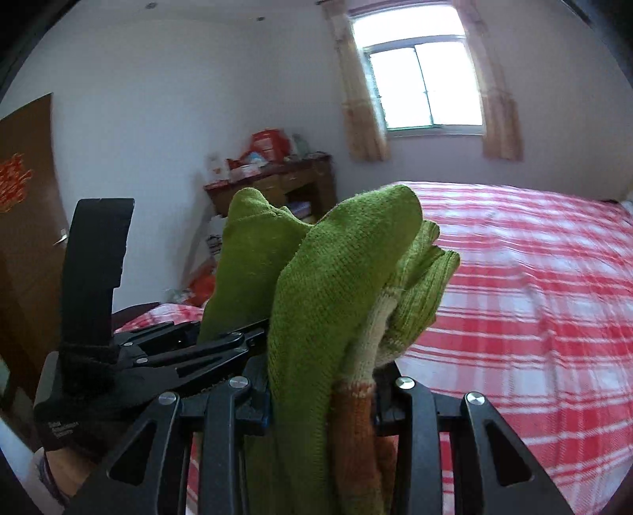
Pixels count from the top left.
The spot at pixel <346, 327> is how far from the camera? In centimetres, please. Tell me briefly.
The spot at pixel <346, 327> sits about 7.9 centimeters away.
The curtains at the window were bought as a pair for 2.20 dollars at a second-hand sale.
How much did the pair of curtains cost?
The pair of curtains cost 2.20 dollars.
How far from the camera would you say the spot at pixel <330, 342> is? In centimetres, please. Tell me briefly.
It's roughly 7.7 centimeters from the lens.
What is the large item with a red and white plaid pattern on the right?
A bed with a plaid cover
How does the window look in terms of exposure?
The window is overexposed, so its panes look almost pure white.
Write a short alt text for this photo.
A black gripper holds a green knitted item in a bedroom with a plaid-covered bed.
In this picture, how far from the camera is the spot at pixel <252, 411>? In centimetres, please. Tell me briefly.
6.7 centimeters.
